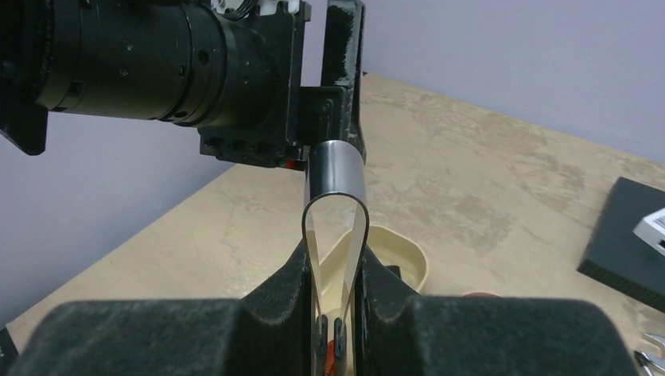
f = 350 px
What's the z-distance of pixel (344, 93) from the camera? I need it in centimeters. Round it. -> 19 cm
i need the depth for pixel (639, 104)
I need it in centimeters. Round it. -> 47 cm
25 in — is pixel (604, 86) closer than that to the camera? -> yes
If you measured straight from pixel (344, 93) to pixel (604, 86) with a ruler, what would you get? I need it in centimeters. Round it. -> 49 cm
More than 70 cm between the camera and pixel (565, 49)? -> no
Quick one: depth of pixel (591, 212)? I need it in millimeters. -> 430 mm
